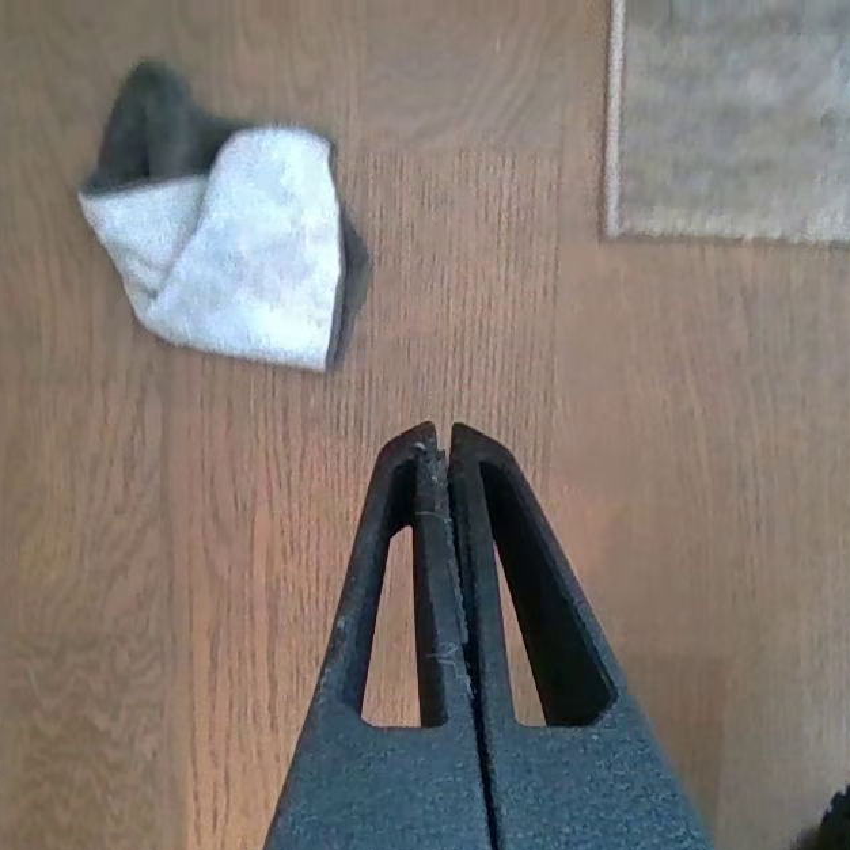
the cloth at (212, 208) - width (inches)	7
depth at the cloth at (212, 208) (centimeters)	53
